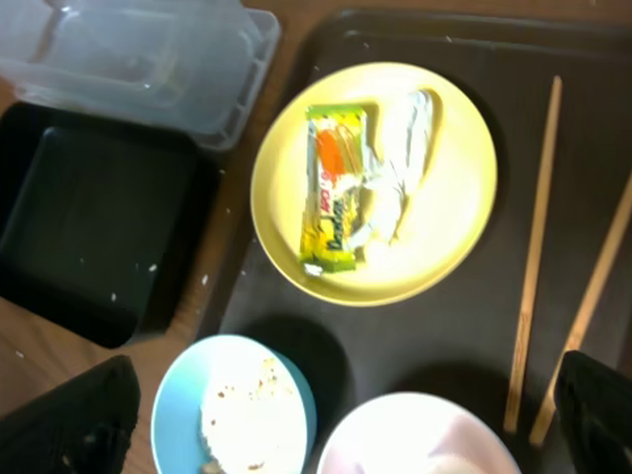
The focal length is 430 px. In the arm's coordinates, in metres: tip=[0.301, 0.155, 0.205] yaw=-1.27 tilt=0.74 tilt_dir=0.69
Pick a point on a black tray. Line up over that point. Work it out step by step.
Black tray: at (428, 342)
Spot straight below the gripper: (443, 359)
Offset right in the image: about -0.010 m
Offset up in the image: about 0.011 m
Image right, in the arm's axes = (cos(yaw), sin(yaw)) = (cos(-1.27), sin(-1.27)) = (0.296, -0.955)
Image up, in the arm's axes = (-sin(yaw), cos(yaw)) = (0.955, 0.296)
Move = offset right * image right + offset up * image up = -0.010 * (0.296, -0.955) + 0.011 * (0.955, 0.296) = (0.008, 0.013) m
Target = tip + move = (0.301, 0.155) + (0.008, 0.013) = (0.309, 0.168) m
Distance to move = sqrt(0.008^2 + 0.013^2) = 0.015 m
Lined up before the move (within 0.02 m)? 0.015 < 0.02, so yes
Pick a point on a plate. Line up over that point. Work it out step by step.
Plate: at (449, 206)
Spot straight below the gripper: (443, 359)
Offset right in the image: about 0.010 m
Offset up in the image: about 0.106 m
Image right, in the arm's axes = (cos(yaw), sin(yaw)) = (cos(-1.27), sin(-1.27)) = (0.296, -0.955)
Image up, in the arm's axes = (-sin(yaw), cos(yaw)) = (0.955, 0.296)
Move = offset right * image right + offset up * image up = 0.010 * (0.296, -0.955) + 0.106 * (0.955, 0.296) = (0.104, 0.022) m
Target = tip + move = (0.301, 0.155) + (0.104, 0.022) = (0.405, 0.177) m
Distance to move = sqrt(0.104^2 + 0.022^2) = 0.106 m
Lined up before the move (within 0.02 m)? 0.106 >= 0.02, so no
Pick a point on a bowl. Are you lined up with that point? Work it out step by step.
Bowl: at (224, 357)
Spot straight below the gripper: (443, 359)
Offset right in the image: about -0.155 m
Offset up in the image: about 0.000 m
Image right, in the arm's axes = (cos(yaw), sin(yaw)) = (cos(-1.27), sin(-1.27)) = (0.296, -0.955)
Image up, in the arm's axes = (-sin(yaw), cos(yaw)) = (0.955, 0.296)
Move = offset right * image right + offset up * image up = -0.155 * (0.296, -0.955) + 0.000 * (0.955, 0.296) = (-0.046, 0.148) m
Target = tip + move = (0.301, 0.155) + (-0.046, 0.148) = (0.255, 0.303) m
Distance to move = sqrt((-0.046)^2 + 0.148^2) = 0.155 m
Lined up (within 0.02 m)? 0.155 >= 0.02, so no
